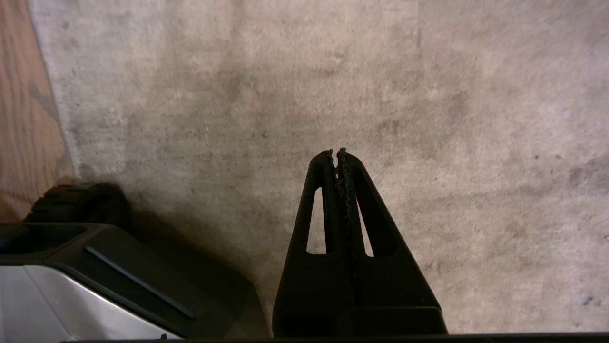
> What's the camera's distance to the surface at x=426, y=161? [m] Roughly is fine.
Depth: 0.48 m.
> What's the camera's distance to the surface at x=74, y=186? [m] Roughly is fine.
Depth: 0.41 m.
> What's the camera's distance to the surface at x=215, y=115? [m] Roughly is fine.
Depth: 0.46 m.
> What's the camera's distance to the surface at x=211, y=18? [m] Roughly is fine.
Depth: 0.42 m.
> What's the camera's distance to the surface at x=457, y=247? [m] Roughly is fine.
Depth: 0.51 m.
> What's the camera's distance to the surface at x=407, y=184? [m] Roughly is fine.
Depth: 0.48 m.
